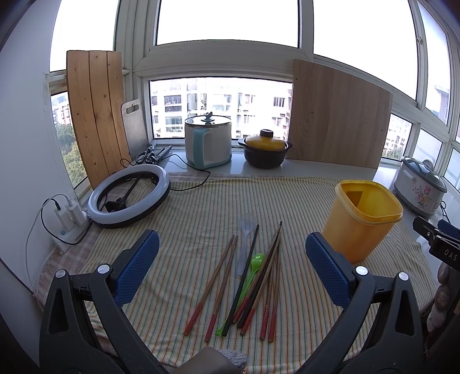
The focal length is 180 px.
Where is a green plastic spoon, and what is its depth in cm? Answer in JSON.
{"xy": [253, 268], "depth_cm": 28.5}
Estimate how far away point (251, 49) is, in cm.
52.6
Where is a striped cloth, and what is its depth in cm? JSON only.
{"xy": [201, 207], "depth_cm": 42.4}
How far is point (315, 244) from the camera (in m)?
0.089
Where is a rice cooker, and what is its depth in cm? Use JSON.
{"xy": [209, 142], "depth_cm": 54.1}
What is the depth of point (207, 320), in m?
0.201
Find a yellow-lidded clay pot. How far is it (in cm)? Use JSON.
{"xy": [266, 148], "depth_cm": 57.6}
